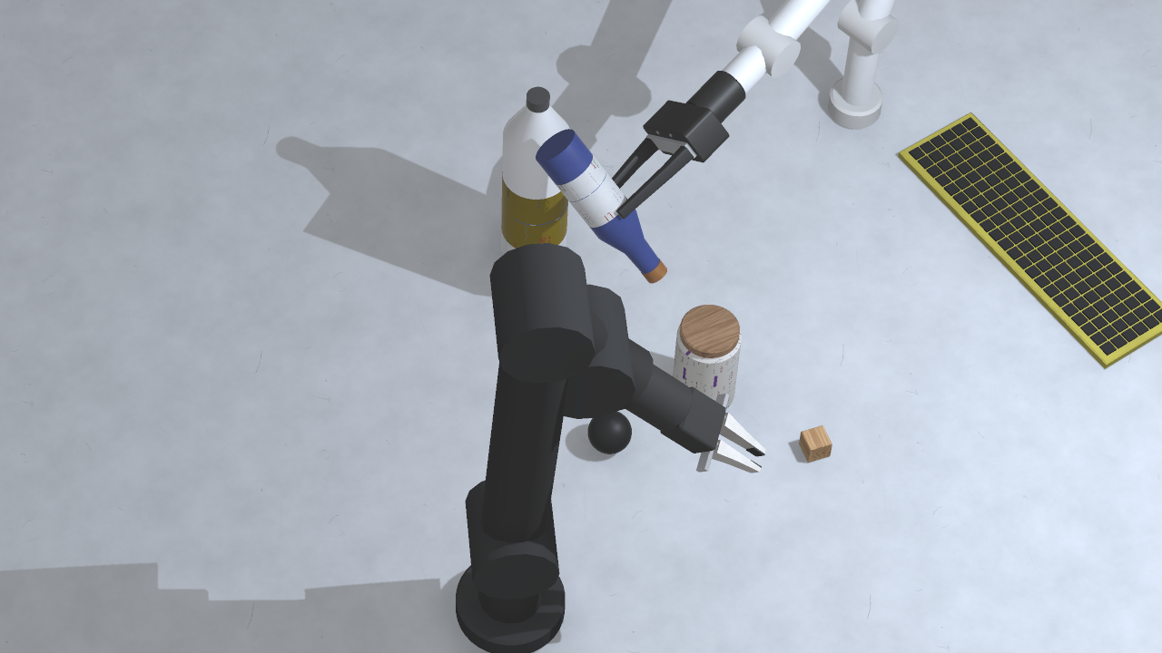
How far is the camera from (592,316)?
3223 mm

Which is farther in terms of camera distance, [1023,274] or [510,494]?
[1023,274]

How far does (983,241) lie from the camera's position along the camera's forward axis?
13.225 feet

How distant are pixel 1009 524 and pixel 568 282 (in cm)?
88.9

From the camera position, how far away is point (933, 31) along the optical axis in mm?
4261

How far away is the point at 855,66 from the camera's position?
4067 millimetres

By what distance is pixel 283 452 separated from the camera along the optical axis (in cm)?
380.5

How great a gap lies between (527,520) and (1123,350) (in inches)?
36.82

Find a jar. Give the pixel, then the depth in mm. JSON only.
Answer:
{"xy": [708, 351], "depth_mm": 3739}

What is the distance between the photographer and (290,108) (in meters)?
4.139

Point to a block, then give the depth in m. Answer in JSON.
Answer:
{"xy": [815, 443], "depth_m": 3.801}

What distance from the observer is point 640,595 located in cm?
369.7

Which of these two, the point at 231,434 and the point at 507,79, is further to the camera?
the point at 507,79

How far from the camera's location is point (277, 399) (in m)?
3.852

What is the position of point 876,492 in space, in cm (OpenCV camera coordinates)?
(37.7, 21.2, 379.8)

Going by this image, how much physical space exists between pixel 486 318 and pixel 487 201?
0.647ft

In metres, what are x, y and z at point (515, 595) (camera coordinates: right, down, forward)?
(-0.078, 0.320, 3.541)

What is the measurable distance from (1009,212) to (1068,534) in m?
0.505
